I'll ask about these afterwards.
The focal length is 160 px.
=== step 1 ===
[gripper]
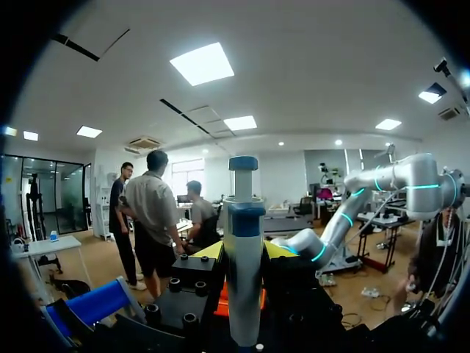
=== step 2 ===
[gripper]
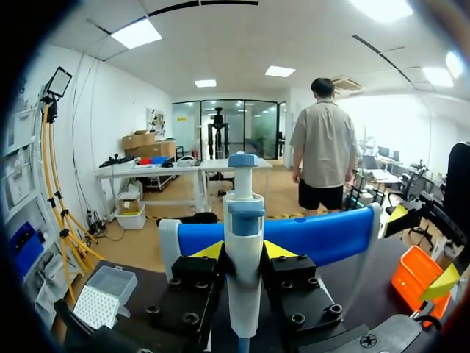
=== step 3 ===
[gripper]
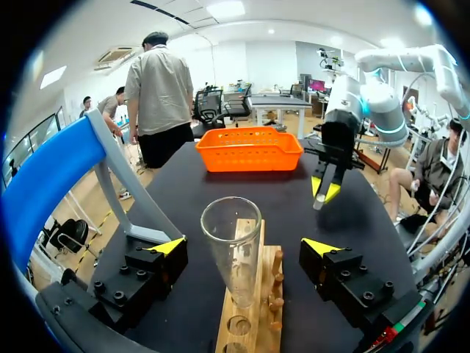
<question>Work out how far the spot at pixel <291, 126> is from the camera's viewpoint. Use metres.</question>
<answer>3.14 m</answer>
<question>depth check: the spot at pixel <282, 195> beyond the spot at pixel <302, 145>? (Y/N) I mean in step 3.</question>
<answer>N</answer>
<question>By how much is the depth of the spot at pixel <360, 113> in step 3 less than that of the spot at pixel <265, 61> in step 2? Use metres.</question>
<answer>2.16 m</answer>
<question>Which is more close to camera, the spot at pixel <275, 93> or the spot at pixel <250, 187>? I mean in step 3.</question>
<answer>the spot at pixel <250, 187></answer>
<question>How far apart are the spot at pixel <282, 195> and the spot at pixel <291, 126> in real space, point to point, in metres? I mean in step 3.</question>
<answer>3.21 m</answer>
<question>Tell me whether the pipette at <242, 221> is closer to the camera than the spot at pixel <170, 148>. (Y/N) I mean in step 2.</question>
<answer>Y</answer>
